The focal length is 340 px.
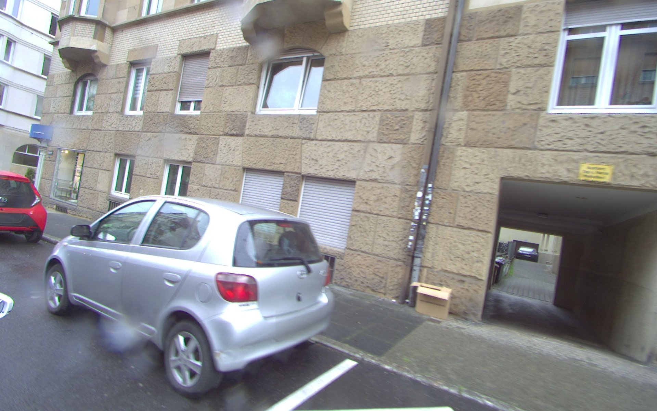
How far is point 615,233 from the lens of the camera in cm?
789

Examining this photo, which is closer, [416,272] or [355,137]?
[416,272]

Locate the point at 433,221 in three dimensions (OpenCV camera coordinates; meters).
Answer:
(1.87, 0.11, 6.12)

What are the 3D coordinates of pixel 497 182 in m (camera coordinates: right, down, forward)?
(2.79, -0.52, 5.65)

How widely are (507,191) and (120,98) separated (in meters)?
12.7

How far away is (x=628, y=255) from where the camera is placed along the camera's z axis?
259 inches

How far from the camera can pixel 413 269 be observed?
6.19m

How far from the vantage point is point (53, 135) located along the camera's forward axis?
14524mm

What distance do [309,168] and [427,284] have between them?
136 inches

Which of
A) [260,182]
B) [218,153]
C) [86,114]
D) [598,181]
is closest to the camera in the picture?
[598,181]

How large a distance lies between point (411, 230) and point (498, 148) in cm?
198

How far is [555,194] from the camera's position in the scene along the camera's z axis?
6424 mm

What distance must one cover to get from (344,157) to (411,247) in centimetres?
232

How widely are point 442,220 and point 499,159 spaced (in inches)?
53.1

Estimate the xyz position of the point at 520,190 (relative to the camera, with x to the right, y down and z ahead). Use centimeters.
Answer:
(380, -45, 671)

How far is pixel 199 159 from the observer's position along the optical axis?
31.2ft

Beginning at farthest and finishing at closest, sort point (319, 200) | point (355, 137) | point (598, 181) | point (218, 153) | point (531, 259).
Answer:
point (531, 259), point (218, 153), point (319, 200), point (355, 137), point (598, 181)

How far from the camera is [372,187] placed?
22.2 ft

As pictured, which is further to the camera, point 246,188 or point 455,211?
point 246,188

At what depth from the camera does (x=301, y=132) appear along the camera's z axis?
7.76 metres

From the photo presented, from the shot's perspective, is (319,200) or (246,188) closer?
(319,200)

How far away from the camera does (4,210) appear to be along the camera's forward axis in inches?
272

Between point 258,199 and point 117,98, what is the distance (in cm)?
773
